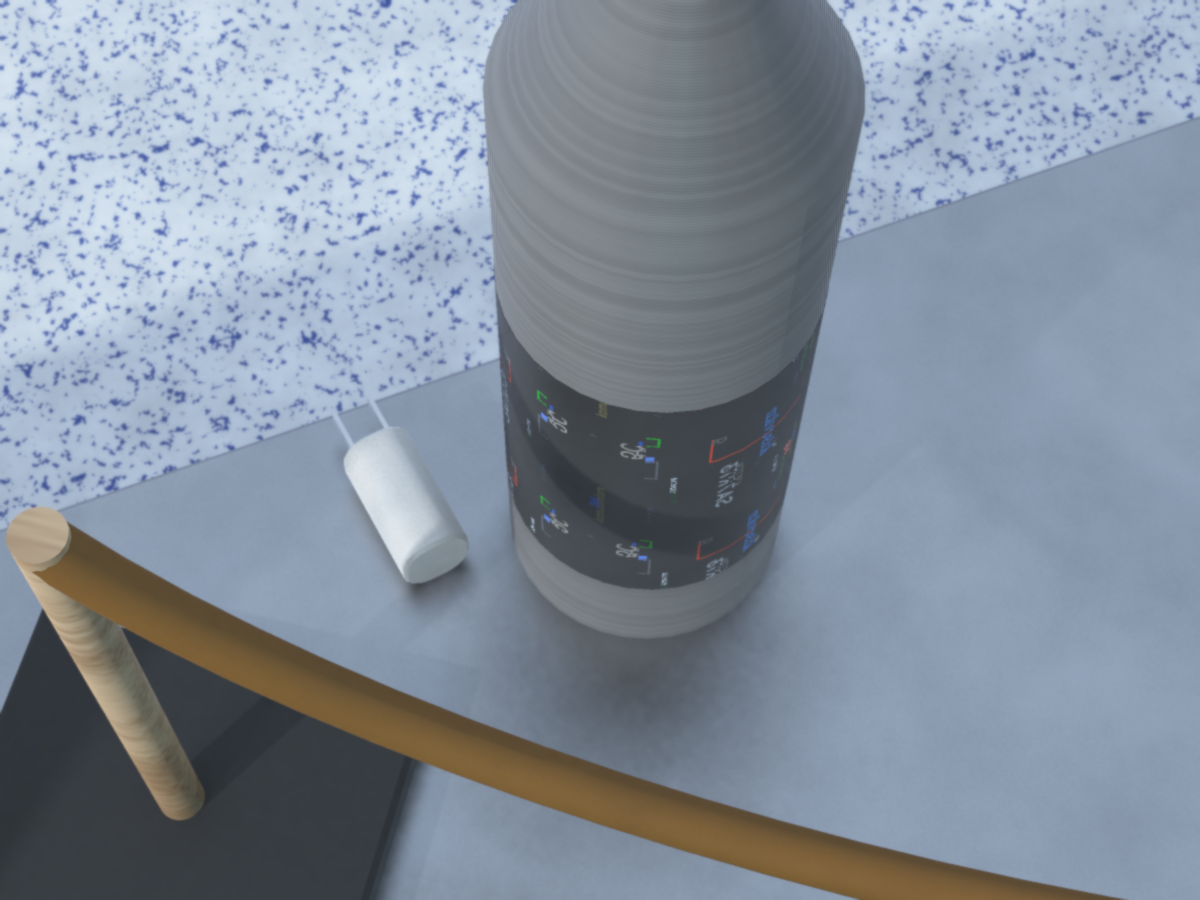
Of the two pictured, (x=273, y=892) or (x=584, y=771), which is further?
(x=273, y=892)

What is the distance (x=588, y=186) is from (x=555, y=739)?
24.6 centimetres

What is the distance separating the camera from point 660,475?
0.569 meters

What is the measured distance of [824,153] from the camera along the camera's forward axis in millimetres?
471

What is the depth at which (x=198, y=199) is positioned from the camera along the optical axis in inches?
59.15

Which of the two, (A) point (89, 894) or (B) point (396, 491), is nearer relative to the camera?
(A) point (89, 894)

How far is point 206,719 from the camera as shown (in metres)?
0.646

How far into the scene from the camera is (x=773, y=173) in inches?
18.22

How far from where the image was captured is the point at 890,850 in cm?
52.8

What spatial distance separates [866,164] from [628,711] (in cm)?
92.3

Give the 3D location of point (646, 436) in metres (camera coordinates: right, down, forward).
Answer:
(0.012, -0.004, 0.549)

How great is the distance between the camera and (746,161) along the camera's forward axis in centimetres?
45.8

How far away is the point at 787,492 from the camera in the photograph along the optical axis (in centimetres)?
69.9

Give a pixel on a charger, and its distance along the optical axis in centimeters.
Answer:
[404, 501], 66.8 centimeters

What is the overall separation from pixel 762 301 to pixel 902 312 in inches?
9.50

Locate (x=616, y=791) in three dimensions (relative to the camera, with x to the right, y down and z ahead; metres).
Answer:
(0.004, 0.084, 0.523)

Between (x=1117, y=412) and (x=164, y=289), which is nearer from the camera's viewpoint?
(x=1117, y=412)

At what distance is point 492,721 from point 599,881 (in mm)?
61
